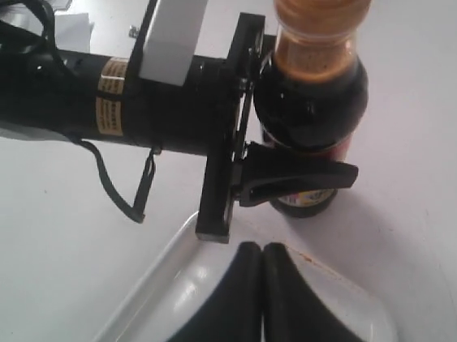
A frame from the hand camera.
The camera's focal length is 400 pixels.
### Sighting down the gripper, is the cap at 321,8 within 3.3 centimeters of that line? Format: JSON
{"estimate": false}

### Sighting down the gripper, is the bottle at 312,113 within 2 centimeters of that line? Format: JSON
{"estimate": false}

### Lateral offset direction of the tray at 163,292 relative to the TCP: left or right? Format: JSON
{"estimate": "left"}

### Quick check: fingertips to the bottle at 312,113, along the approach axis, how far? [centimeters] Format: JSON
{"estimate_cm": 10.4}

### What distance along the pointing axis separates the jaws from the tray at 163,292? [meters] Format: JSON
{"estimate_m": 0.176}

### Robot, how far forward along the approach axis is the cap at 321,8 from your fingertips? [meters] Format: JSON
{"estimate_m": 0.065}

